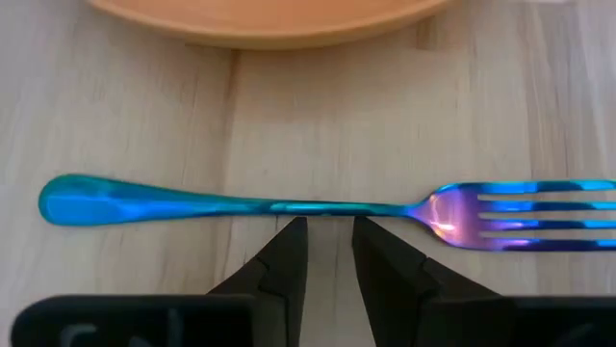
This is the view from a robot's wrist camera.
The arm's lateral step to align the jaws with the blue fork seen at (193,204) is 5 centimetres to the left.
